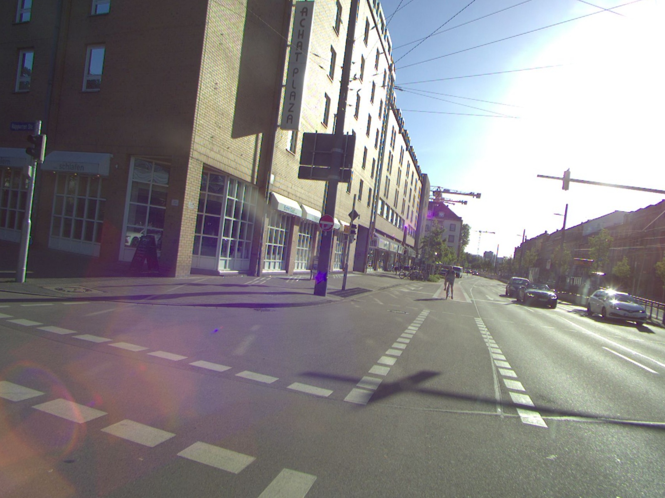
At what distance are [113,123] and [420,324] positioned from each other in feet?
41.8

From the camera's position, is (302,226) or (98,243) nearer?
(98,243)

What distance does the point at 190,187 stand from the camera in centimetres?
1386

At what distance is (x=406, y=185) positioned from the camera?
204 ft

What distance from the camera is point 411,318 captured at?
12.5 metres

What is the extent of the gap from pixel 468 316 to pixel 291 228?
35.8 feet

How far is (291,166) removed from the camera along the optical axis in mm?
21074

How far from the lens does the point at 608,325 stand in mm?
17409

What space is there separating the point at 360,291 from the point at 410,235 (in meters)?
59.0

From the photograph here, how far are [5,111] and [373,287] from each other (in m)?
18.8

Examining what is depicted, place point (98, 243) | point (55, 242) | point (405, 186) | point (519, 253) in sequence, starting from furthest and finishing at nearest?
1. point (519, 253)
2. point (405, 186)
3. point (55, 242)
4. point (98, 243)

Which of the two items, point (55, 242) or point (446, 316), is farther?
point (55, 242)

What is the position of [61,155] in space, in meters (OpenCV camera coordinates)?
(-10.15, -3.38, 15.99)

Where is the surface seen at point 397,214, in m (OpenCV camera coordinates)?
(9.26, -4.67, 58.01)

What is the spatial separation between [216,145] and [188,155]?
5.09ft

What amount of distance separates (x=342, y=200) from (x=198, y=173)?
17172 mm

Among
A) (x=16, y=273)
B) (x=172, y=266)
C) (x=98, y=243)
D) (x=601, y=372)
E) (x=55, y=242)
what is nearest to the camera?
(x=601, y=372)

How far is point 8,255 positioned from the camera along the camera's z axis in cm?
1375

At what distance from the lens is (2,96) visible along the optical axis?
17791mm

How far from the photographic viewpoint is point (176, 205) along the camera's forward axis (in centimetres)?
1379

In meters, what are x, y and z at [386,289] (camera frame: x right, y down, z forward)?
(3.35, 2.44, 25.10)

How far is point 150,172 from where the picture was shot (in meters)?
15.3

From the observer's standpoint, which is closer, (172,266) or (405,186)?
(172,266)
